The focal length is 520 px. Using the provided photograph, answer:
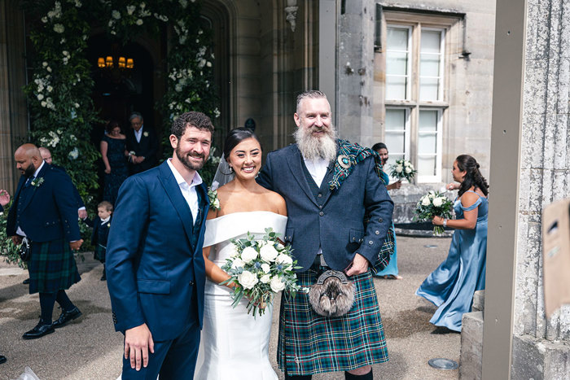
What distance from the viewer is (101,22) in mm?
7957

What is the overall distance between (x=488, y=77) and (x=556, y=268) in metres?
10.8

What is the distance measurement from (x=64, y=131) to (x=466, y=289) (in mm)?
5940

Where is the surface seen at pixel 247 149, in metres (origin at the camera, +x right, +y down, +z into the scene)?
(-0.19, -0.21, 2.65)

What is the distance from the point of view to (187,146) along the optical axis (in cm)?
237

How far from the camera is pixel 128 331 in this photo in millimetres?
2189

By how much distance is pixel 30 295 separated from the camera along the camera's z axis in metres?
5.84

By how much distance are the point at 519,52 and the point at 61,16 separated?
6669mm

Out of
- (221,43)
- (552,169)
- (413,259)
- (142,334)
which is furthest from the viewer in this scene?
(221,43)

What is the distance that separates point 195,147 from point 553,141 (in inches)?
74.9

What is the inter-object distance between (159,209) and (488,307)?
2027 mm

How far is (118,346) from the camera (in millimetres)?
4234

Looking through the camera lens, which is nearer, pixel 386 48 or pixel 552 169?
pixel 552 169

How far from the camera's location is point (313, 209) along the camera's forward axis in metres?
2.77

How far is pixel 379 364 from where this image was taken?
3877mm

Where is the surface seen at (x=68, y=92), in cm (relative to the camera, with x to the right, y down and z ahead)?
(-313, -141, 751)

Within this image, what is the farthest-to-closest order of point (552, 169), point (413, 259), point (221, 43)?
1. point (221, 43)
2. point (413, 259)
3. point (552, 169)

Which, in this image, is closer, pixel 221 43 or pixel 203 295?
pixel 203 295

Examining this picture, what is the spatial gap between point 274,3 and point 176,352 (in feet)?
22.5

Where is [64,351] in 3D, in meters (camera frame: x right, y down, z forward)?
(-1.76, 1.29, 4.14)

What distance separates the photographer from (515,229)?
9.43ft

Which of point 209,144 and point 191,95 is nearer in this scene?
point 209,144

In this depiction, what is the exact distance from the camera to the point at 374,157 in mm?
2934
